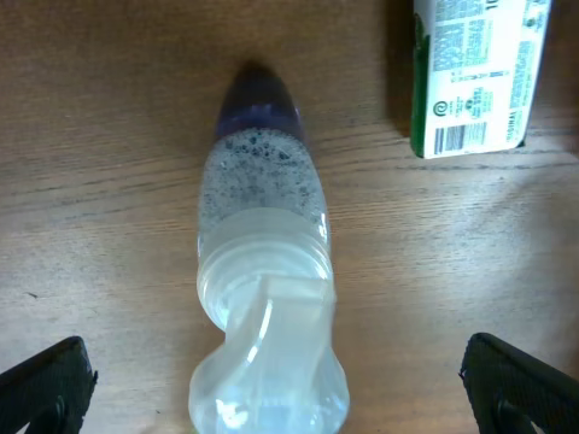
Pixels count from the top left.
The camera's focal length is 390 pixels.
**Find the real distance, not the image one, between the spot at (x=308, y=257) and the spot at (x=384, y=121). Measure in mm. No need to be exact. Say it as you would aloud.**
One hundred thirty-eight millimetres.

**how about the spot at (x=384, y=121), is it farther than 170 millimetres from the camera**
Yes.

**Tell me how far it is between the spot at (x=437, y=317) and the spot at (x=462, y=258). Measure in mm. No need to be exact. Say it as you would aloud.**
Fifty-seven millimetres.

